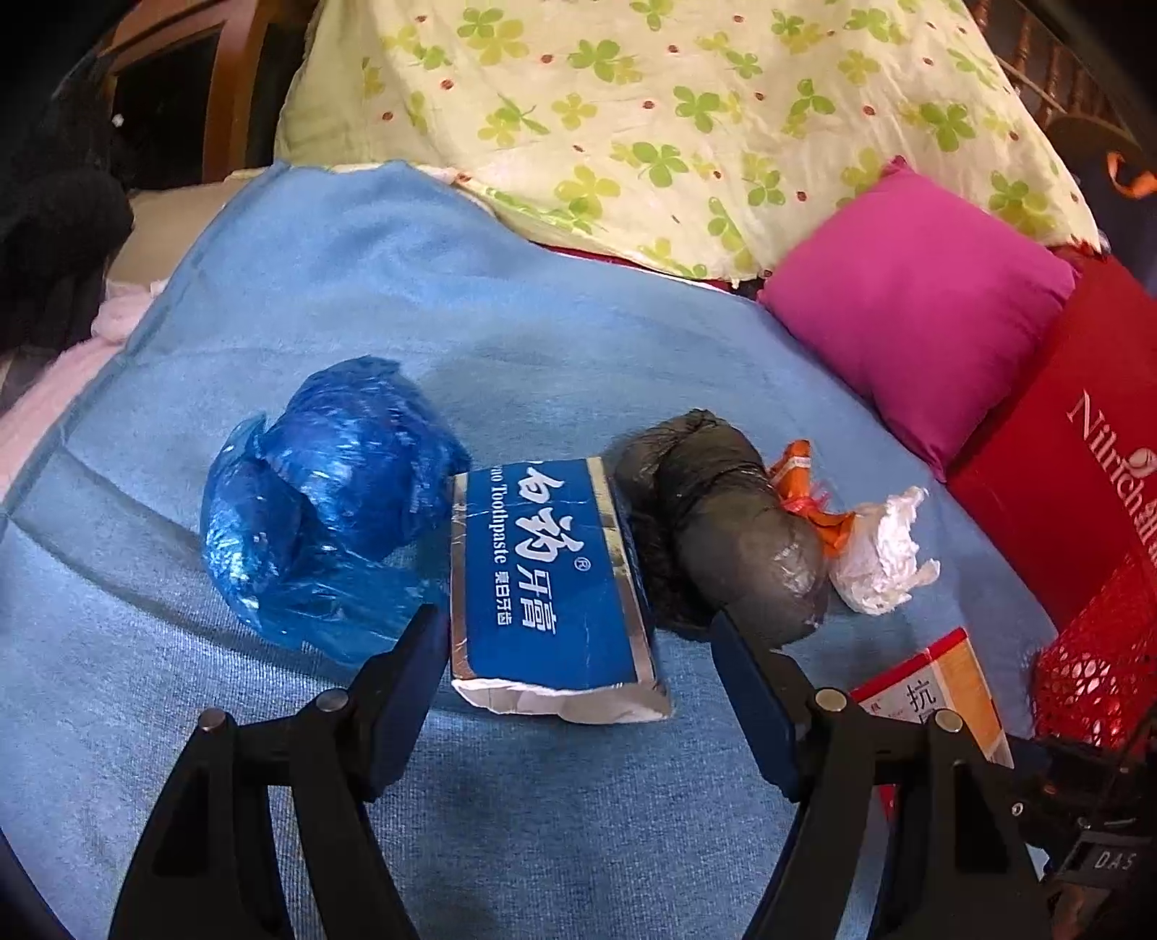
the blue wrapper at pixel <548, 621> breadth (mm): 56
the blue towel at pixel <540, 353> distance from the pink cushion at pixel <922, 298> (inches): 16
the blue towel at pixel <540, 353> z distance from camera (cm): 28
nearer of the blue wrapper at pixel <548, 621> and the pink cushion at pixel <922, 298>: blue wrapper
